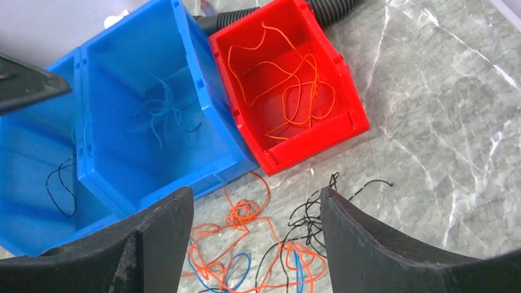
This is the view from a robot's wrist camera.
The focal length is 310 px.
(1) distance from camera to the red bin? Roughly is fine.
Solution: 0.33 m
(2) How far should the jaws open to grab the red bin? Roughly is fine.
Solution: 0.12 m
